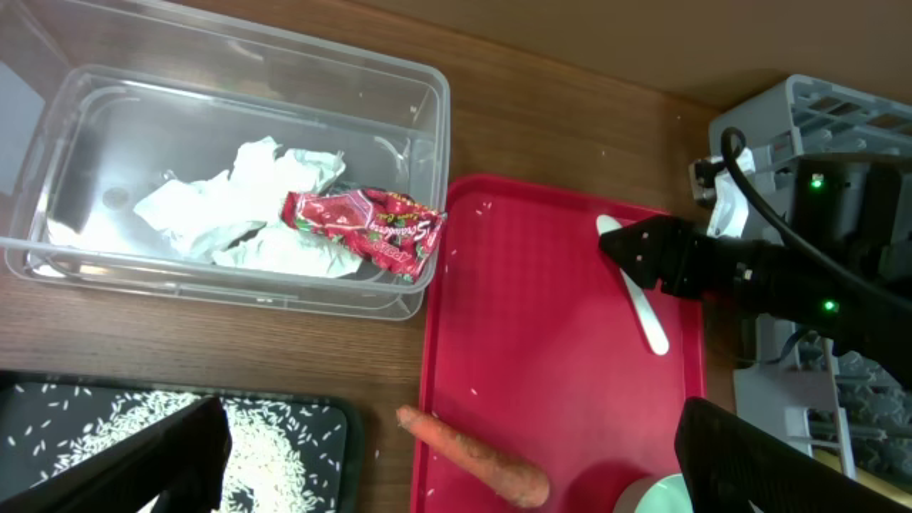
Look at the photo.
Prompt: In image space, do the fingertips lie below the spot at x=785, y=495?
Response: no

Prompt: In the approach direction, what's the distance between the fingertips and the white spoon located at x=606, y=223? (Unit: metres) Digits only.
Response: 0.395

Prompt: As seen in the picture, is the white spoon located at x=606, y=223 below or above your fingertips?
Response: above

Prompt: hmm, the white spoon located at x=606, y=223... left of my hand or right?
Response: right

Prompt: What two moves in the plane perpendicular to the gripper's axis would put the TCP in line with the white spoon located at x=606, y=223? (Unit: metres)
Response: right: 0.162; down: 0.114

